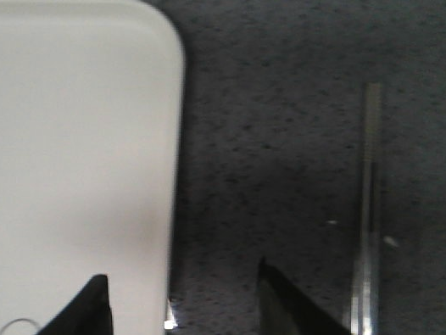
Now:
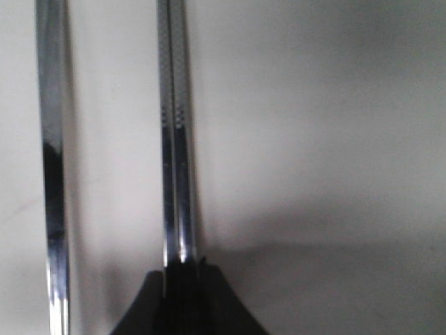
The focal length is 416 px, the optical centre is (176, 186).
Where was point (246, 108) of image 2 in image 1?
[46, 158]
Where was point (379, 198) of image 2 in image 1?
[115, 210]
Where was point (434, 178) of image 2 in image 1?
[142, 201]
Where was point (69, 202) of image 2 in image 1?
out of view
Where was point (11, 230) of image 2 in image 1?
out of view
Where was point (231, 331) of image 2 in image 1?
on the gripper
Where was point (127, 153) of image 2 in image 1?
out of view
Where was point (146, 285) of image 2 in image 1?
on the gripper
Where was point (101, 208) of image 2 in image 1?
out of view
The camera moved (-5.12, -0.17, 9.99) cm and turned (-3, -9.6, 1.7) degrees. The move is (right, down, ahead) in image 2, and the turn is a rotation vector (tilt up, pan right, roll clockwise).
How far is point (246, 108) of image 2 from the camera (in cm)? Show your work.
Same point in image 1: (46, 158)
Lens distortion: small
Without the rotation = (46, 158) rotated by (3, 9.6, -1.7) degrees = (118, 140)
Disparity in x = 118 - 246 = -128 px
Pixels from centre = 118 - 176 = -58 px
Depth = (focal length * move right - pixels from centre * move ahead) / disparity = (416 * (-5.12) - (-58) * 9.99) / (-128) = (-2129.92 - (-579.42)) / (-128) = -1550.5 / (-128) = 12.1 cm
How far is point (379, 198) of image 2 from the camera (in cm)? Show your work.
Same point in image 1: (115, 210)
Lens distortion: small
Without the rotation = (115, 210) rotated by (3, 9.6, -1.7) degrees = (186, 189)
Disparity in x = 186 - 379 = -193 px
Pixels from centre = 186 - 176 = 10 px
Depth = (focal length * move right - pixels from centre * move ahead) / disparity = (416 * (-5.12) - 10 * 9.99) / (-193) = (-2129.92 - 99.9) / (-193) = -2229.82 / (-193) = 11.6 cm
